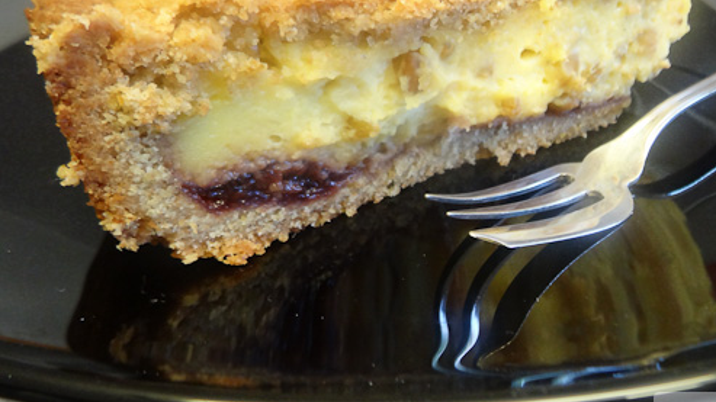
Find which of the metal fork and the spot at pixel [408, 296] lies farther from the camera.
=> metal fork
From this vantage point, how far off is the spot at pixel [233, 209] in cm? Just the number.
=> 18.9
7.6 cm — is the fork tine at [564, 224] closer than that to the camera?
=> Nope.
How far is the yellow custard filling from where the picture was taken in cm? Just the number.
=> 19.2
What's the straight distance from the metal fork at [632, 150] over to the yellow custard filling at [429, 83] in cm? Just the number.
=> 4.1
So how far away from us is the spot at pixel [373, 285] in this picture in cm? Just the number.
=> 17.8
What distance is the spot at pixel [285, 131] from the camera at in cm? Just the number.
=> 18.7
What is the direct line distance between the spot at pixel [408, 296] and the fork tine at [564, 224] in cm? Just the number.
=> 2.9
